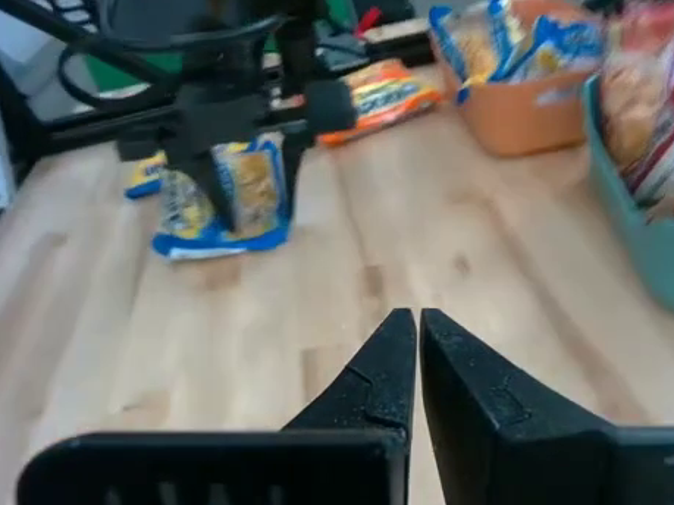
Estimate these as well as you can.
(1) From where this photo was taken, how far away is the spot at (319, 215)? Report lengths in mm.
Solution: about 429 millimeters
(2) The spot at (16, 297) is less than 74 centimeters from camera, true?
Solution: yes
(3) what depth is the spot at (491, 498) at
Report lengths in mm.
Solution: about 61 millimeters
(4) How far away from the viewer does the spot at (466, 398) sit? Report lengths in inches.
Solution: about 2.7 inches
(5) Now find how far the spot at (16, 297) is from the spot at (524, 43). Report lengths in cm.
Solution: about 47.8 centimeters
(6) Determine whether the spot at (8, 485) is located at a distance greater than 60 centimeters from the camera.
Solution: no
